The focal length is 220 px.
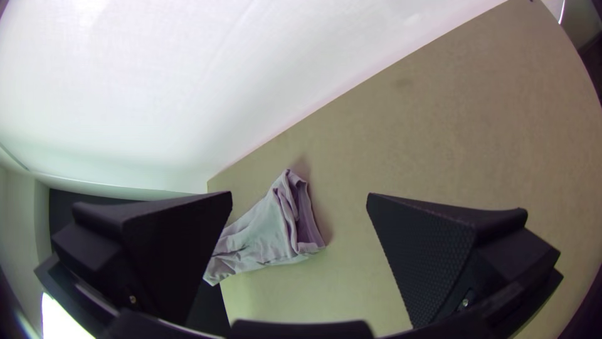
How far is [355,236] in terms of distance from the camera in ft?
1.075

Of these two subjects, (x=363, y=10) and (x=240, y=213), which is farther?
(x=240, y=213)

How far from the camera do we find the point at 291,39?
0.976ft

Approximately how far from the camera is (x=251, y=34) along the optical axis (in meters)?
0.275

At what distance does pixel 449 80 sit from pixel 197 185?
1.081 metres

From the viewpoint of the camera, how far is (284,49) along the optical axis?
1.031 feet

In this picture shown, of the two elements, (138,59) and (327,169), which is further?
(327,169)

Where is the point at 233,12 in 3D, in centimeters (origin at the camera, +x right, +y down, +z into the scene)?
(-8.6, -17.0, 23.3)

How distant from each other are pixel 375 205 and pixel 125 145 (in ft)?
2.274

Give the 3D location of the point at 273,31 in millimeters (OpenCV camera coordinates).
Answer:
(-38, -160, 276)

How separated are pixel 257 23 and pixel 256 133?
1.089 feet

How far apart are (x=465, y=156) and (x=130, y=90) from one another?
1.824 feet

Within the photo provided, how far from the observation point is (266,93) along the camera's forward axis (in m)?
0.412

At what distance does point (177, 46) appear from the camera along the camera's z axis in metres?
0.260

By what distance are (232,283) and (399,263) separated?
817mm

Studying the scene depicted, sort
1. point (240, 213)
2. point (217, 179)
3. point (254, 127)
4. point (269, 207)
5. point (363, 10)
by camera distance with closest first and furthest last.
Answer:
1. point (363, 10)
2. point (269, 207)
3. point (254, 127)
4. point (240, 213)
5. point (217, 179)

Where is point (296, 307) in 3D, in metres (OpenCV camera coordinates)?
(-0.008, 0.393, 0.404)

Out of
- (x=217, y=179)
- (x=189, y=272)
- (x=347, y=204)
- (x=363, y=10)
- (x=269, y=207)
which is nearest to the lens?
(x=189, y=272)

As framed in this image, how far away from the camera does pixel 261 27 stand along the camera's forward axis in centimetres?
26.7

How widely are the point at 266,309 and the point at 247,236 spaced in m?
0.240

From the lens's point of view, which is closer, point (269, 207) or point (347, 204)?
point (347, 204)

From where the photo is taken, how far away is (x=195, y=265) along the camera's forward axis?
6.8cm

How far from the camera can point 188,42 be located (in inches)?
10.24
